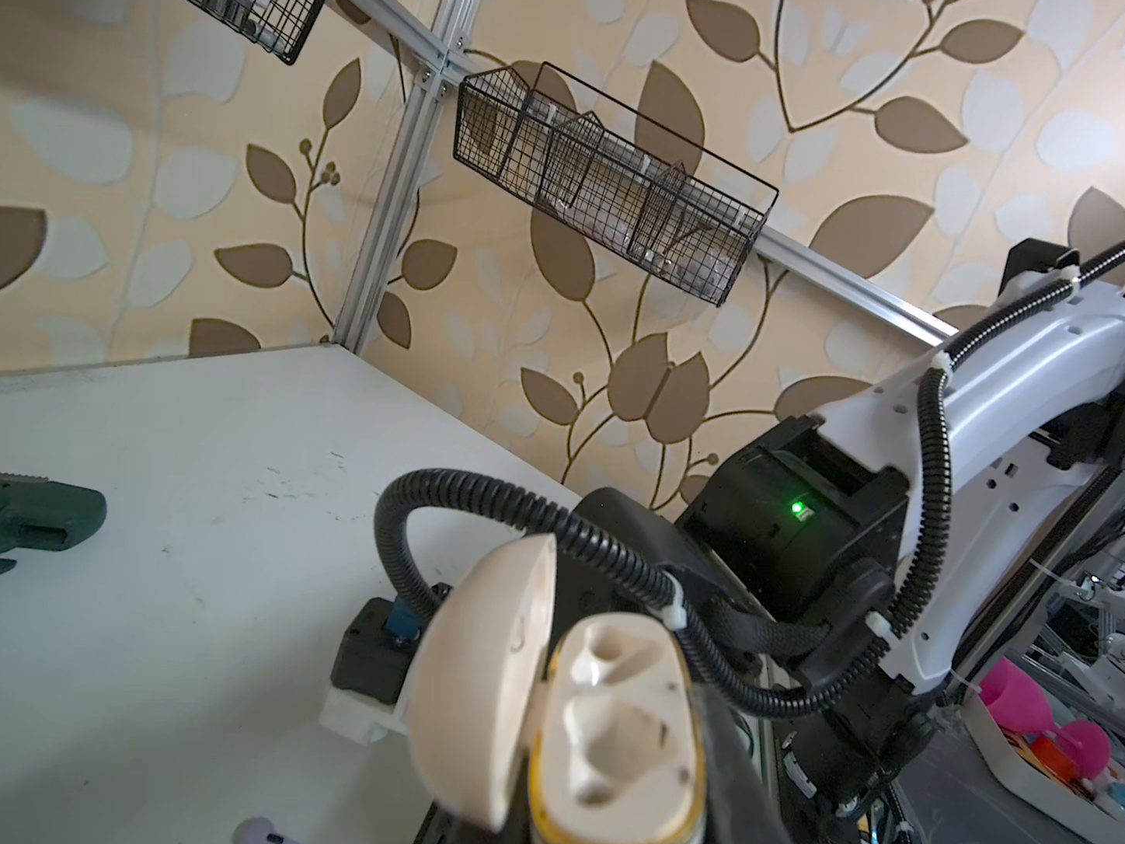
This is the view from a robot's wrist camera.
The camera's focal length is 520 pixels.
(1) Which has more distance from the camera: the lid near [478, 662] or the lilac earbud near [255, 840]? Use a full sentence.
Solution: Ranking the lilac earbud near [255, 840] and the lid near [478, 662] by depth, the farther comes out as the lilac earbud.
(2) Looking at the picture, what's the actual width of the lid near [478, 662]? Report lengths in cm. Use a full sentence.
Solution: The physical width of the lid near [478, 662] comes out to 1.7 cm.
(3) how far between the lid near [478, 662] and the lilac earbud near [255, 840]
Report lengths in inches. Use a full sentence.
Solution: The lilac earbud near [255, 840] lies at a distance from the lid near [478, 662] of about 11.5 in.
